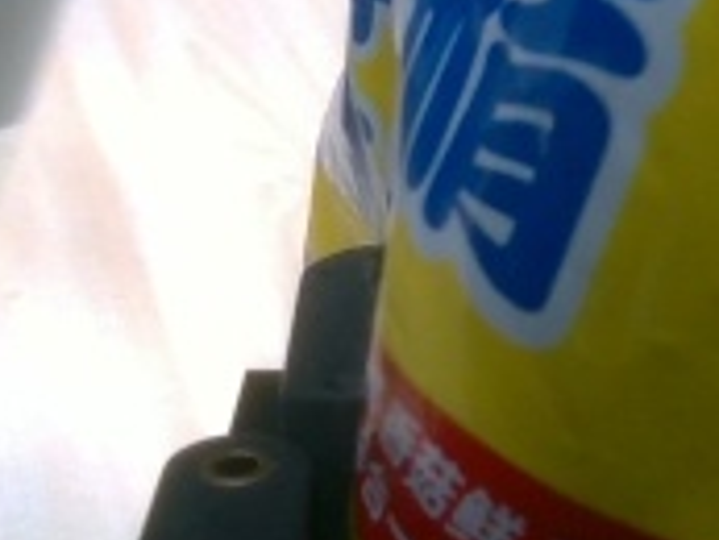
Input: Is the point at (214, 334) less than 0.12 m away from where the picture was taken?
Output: no
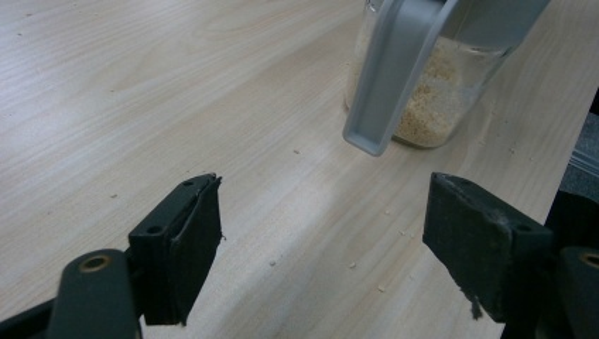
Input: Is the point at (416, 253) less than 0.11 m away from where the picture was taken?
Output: no
